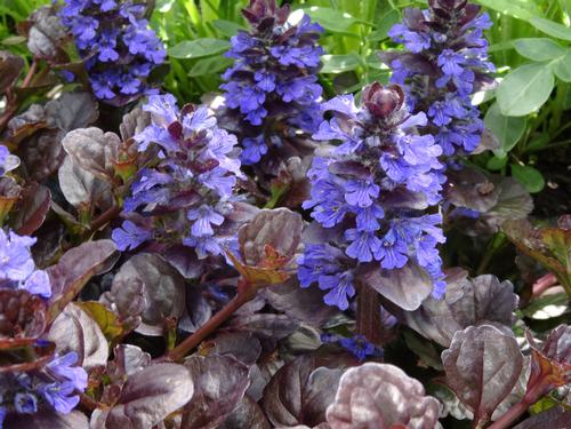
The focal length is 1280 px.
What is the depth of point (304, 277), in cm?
51.4
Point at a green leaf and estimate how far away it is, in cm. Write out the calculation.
Location: (198, 48)
Opposite edges: (169, 52), (228, 44)
Size in pixels = sqrt((228 - 169)^2 + (52 - 44)^2) = 60 px
True size: about 3.3 cm
Distance from the camera = focal length * true size / size in pixels = 1280 * 3.3 / 60 = 70.4 cm
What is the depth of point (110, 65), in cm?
67.4
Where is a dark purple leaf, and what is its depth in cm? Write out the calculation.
Location: (465, 308)
Opposite edges: (407, 324), (515, 294)
Size in pixels = sqrt((515 - 407)^2 + (324 - 294)^2) = 112 px
True size: about 4.8 cm
Distance from the camera = focal length * true size / size in pixels = 1280 * 4.8 / 112 = 54.9 cm
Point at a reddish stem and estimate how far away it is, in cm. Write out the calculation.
Location: (210, 325)
Opposite edges: (169, 359), (254, 288)
Size in pixels = sqrt((254 - 169)^2 + (359 - 288)^2) = 111 px
True size: about 4.4 cm
Distance from the camera = focal length * true size / size in pixels = 1280 * 4.4 / 111 = 50.7 cm
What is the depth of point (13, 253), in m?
0.420
